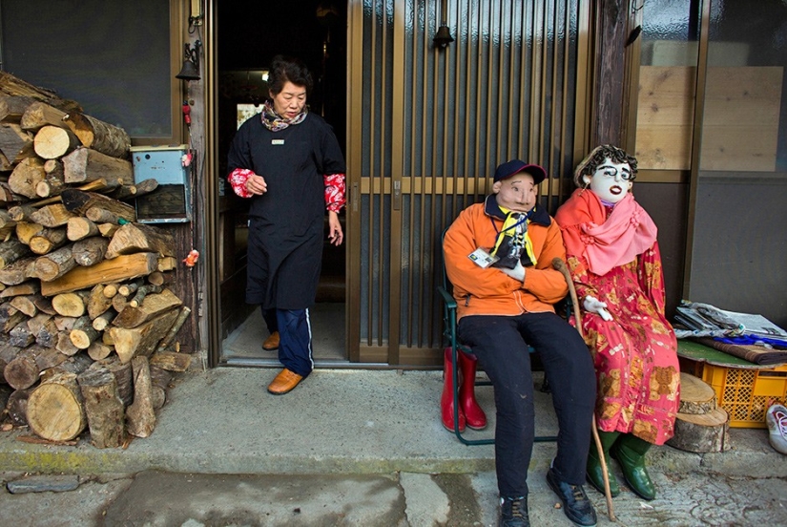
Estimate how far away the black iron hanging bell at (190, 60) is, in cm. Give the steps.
Endpoints: (189, 43), (187, 80)
Actual size ~ 22.6 cm
Size in pixels = sqrt((189 - 187)**2 + (80 - 43)**2) = 37 px
Focal length ~ 580 px
Depth = focal length * actual size / size in pixels = 580 * 22.6 / 37 = 354.3 cm
